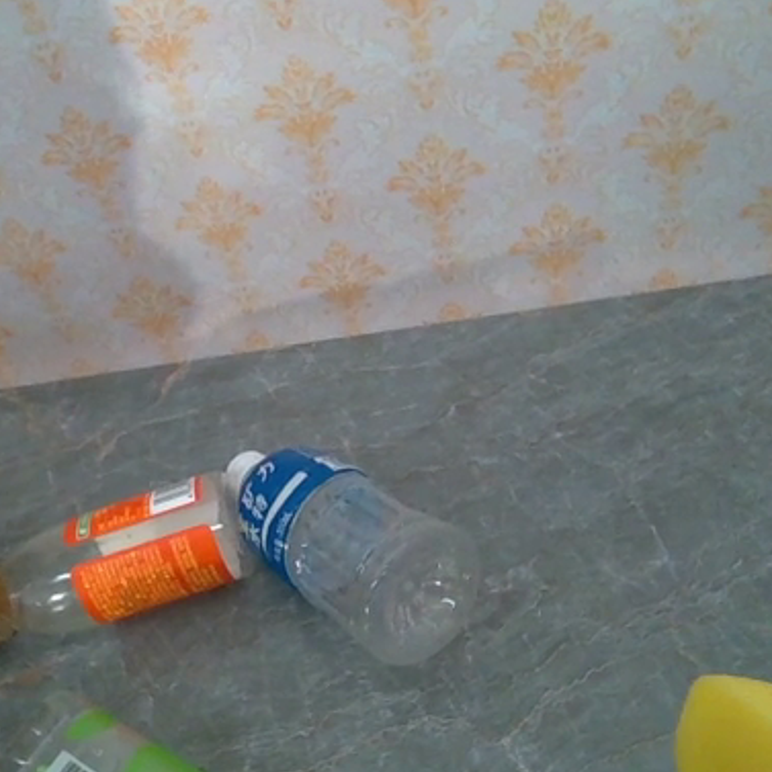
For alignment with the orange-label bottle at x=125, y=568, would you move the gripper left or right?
left
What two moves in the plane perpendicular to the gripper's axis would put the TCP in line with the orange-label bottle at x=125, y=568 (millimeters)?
74 left / 168 down
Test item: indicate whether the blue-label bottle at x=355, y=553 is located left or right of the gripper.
right
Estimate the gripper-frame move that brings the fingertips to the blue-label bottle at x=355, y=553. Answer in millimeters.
33 right / 130 down / 212 forward
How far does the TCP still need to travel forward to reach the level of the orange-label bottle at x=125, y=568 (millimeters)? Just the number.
251
